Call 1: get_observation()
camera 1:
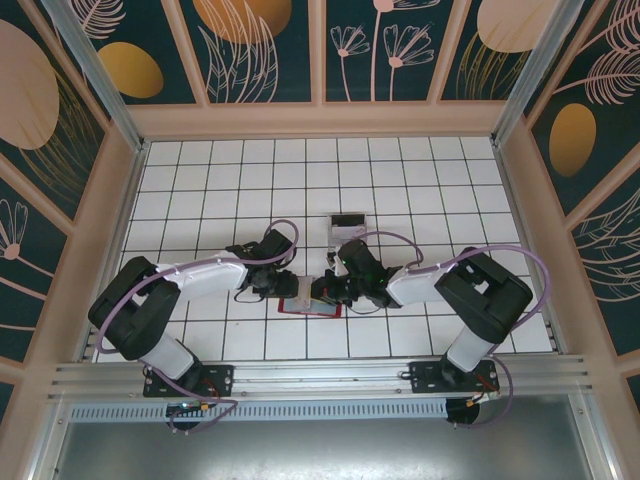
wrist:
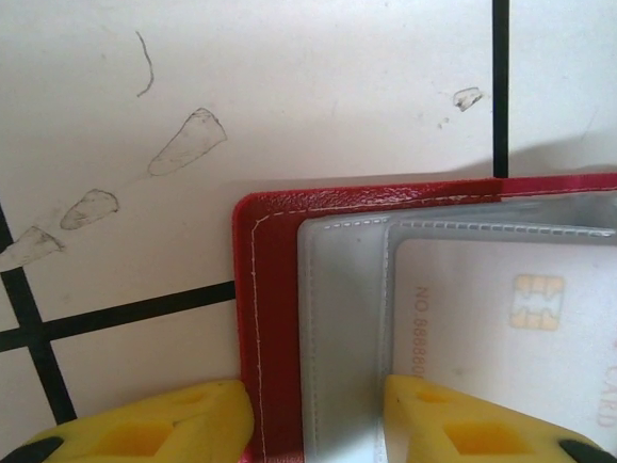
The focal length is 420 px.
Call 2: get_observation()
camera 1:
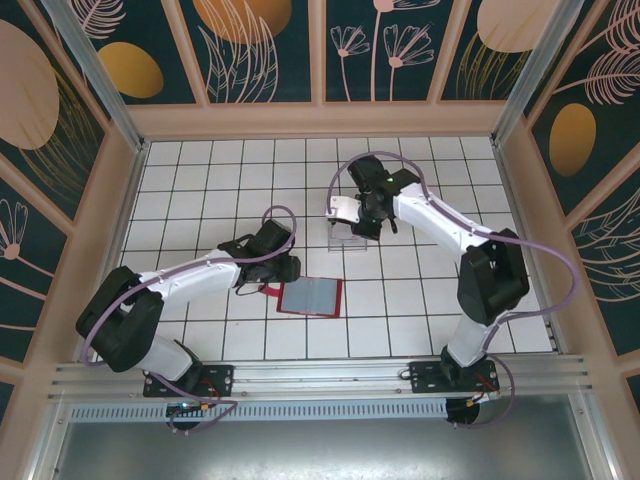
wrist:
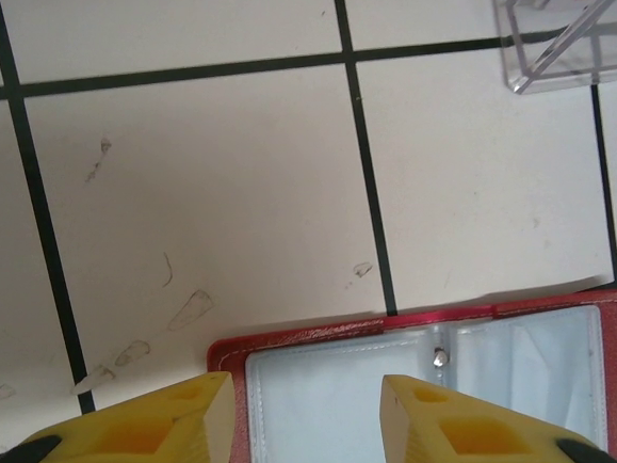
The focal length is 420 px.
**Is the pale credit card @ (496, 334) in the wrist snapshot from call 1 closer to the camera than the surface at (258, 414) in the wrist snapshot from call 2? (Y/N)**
Y

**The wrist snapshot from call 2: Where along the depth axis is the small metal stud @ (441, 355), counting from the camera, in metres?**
0.147 m

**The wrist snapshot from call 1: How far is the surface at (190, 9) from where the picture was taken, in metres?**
0.071 m

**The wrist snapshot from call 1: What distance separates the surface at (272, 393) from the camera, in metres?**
0.090 m

